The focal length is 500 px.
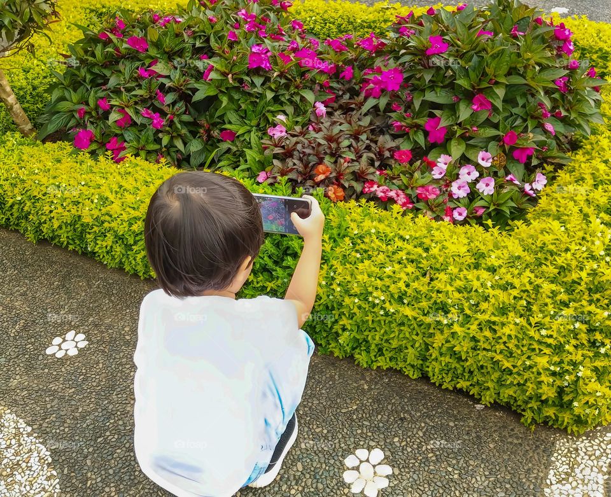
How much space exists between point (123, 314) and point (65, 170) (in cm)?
105

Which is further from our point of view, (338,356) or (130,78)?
(130,78)

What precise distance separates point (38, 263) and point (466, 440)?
2637 millimetres

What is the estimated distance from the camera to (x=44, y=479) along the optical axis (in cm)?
202

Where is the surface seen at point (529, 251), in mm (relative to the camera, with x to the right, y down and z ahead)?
(1009, 14, 2260)

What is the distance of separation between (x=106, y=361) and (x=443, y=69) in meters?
2.43

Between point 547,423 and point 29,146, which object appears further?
point 29,146

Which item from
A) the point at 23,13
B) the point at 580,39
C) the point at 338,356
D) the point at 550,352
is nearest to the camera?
the point at 550,352

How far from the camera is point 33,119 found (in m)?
3.98

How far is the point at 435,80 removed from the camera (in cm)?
295

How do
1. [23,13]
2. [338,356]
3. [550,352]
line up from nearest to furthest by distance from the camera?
[550,352] < [338,356] < [23,13]

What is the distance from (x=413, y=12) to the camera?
12.6 feet

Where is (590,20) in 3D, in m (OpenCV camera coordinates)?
(3.48, -2.79, 6.13)

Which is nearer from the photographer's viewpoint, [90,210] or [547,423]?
[547,423]

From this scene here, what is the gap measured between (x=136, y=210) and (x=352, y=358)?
4.61ft

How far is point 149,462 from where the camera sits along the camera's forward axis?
133 centimetres

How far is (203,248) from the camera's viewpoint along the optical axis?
3.89 feet

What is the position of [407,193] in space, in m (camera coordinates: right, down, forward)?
(0.56, -0.31, 2.77)

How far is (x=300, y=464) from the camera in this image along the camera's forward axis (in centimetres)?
204

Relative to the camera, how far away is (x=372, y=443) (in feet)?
6.89

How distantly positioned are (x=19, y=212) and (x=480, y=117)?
289 centimetres

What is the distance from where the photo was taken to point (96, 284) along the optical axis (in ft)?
9.66

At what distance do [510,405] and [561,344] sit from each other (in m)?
0.43
